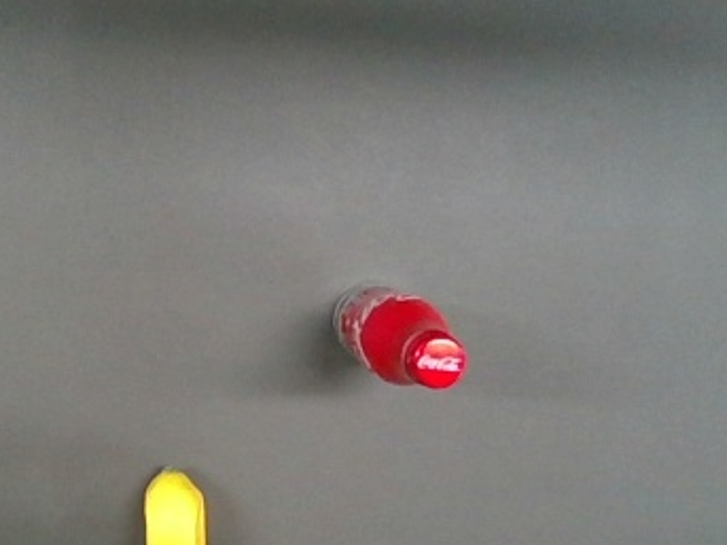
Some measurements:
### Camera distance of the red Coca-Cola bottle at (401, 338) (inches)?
Approx. 18 inches

